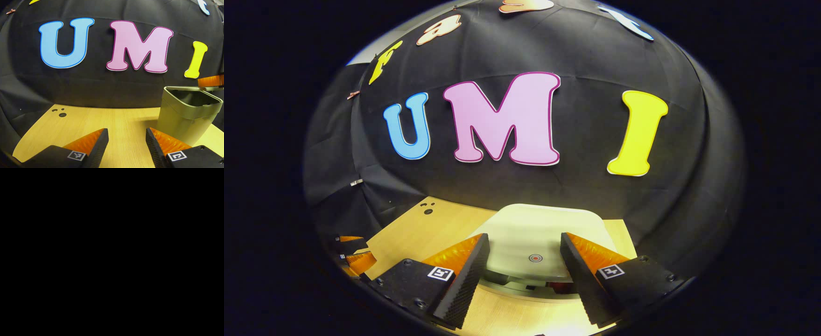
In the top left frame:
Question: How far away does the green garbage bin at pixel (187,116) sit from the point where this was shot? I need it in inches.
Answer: 8.6 in

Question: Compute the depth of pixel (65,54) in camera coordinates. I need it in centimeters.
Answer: 48.1 cm

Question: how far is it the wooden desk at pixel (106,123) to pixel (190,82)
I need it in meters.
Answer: 0.620 m

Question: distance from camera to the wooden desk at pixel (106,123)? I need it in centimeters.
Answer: 52.6 cm

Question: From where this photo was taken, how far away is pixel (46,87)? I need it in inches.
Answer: 22.5 in

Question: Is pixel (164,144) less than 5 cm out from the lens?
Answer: no

